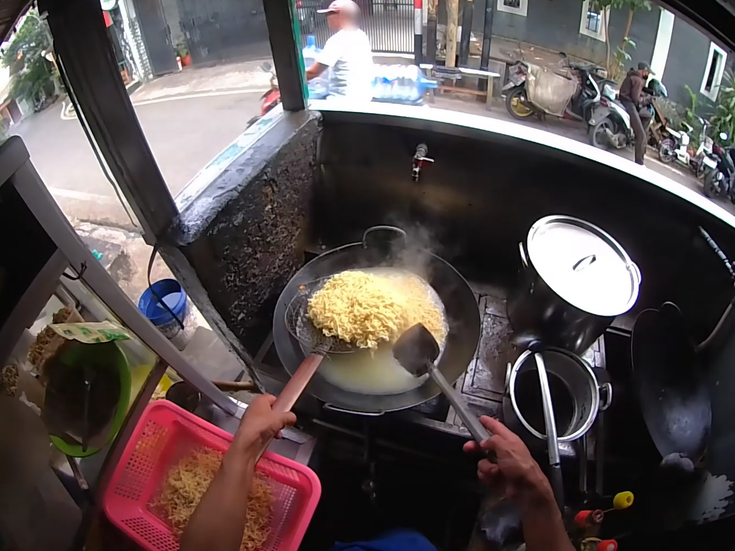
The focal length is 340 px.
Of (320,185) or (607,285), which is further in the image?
(320,185)

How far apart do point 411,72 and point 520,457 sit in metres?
2.227

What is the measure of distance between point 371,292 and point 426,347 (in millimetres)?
185

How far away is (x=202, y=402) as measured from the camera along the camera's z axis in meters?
0.657

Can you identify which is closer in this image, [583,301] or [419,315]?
[583,301]

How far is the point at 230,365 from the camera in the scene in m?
1.590

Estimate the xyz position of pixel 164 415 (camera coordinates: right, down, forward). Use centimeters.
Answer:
(-40.9, 28.7, 55.6)

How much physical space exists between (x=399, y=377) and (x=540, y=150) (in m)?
0.821

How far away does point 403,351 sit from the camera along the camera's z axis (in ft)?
2.353

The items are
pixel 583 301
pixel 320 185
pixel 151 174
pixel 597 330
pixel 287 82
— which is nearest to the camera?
pixel 151 174

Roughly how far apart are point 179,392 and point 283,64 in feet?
2.931

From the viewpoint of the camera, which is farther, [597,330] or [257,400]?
[597,330]

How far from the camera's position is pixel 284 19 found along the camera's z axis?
652 mm

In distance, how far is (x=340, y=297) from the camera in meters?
0.800

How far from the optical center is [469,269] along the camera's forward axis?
0.918 metres

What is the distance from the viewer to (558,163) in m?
0.937

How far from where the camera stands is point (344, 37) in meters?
1.819

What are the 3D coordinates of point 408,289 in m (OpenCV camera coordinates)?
(0.107, 0.036, 0.866)

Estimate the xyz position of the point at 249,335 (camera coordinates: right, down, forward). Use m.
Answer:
(-0.292, 0.149, 0.795)

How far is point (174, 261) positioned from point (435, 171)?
0.701 metres

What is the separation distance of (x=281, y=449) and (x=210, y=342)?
50.06 inches

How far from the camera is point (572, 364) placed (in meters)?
0.633

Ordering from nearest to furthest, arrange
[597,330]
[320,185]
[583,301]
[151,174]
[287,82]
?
[151,174]
[583,301]
[597,330]
[287,82]
[320,185]
